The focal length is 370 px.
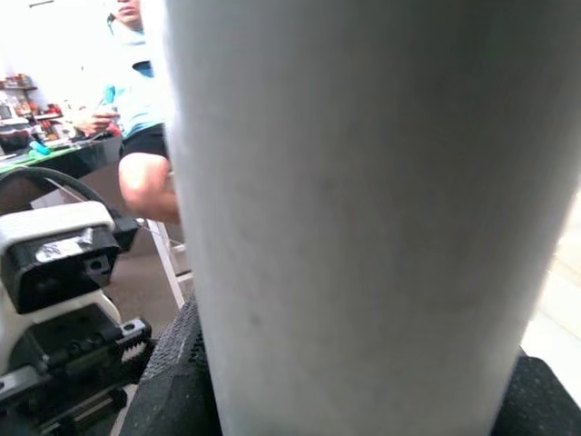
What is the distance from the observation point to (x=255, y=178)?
0.046 m

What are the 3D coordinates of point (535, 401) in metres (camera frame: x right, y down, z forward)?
(0.041, 0.031, 0.061)

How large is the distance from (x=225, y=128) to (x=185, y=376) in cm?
4.2

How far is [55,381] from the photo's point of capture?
0.169m

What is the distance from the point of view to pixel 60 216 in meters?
0.162

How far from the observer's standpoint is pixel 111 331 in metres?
0.186

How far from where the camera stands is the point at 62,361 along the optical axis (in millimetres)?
168

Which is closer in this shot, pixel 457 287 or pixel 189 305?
pixel 457 287

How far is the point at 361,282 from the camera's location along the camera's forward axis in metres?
0.048

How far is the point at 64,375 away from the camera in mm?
170

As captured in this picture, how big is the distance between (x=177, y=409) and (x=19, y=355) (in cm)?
16.1

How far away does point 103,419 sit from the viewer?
185 millimetres

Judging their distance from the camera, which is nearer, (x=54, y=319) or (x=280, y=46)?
(x=280, y=46)

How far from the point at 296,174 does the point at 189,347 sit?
0.041m

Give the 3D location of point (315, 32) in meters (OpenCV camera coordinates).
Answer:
(0.003, -0.019, 0.039)

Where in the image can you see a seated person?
(136, 128)

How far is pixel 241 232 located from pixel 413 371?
0.108 feet

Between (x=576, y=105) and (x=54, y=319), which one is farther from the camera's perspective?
(x=54, y=319)
